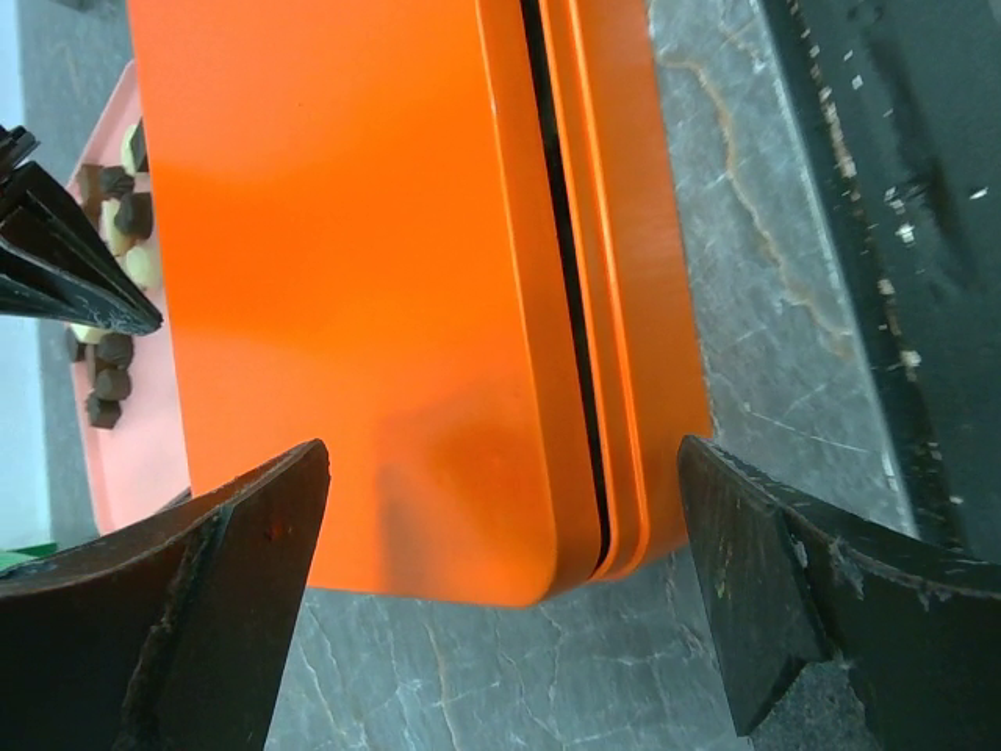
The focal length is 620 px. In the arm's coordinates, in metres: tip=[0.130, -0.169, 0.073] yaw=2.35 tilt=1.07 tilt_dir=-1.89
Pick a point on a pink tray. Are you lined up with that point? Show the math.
Pink tray: at (136, 460)
Where the gripper would land if it went straight down: (502, 455)
Gap right in the image: about -0.400 m
Gap up in the image: about -0.036 m
Image right, in the arm's axes = (cos(yaw), sin(yaw)) = (cos(2.35), sin(2.35)) = (-0.703, 0.711)
Image up, in the arm's axes = (-sin(yaw), cos(yaw)) = (-0.711, -0.703)
Move = gap right * image right + gap up * image up = -0.400 * (-0.703, 0.711) + (-0.036) * (-0.711, -0.703) = (0.307, -0.259) m
Goal = tip + move = (0.130, -0.169) + (0.307, -0.259) = (0.437, -0.428) m
Distance to move = sqrt(0.307^2 + (-0.259)^2) = 0.402 m
Lined up (within 0.02 m)? 0.402 >= 0.02, so no
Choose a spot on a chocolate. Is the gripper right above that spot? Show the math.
Chocolate: at (102, 413)
Where the gripper would land if it went straight down: (502, 455)
Gap right in the image: about -0.436 m
Gap up in the image: about -0.002 m
Image right, in the arm's axes = (cos(yaw), sin(yaw)) = (cos(2.35), sin(2.35)) = (-0.703, 0.711)
Image up, in the arm's axes = (-sin(yaw), cos(yaw)) = (-0.711, -0.703)
Move = gap right * image right + gap up * image up = -0.436 * (-0.703, 0.711) + (-0.002) * (-0.711, -0.703) = (0.308, -0.309) m
Goal = tip + move = (0.130, -0.169) + (0.308, -0.309) = (0.438, -0.478) m
Distance to move = sqrt(0.308^2 + (-0.309)^2) = 0.436 m
Lined up (within 0.02 m)? 0.436 >= 0.02, so no
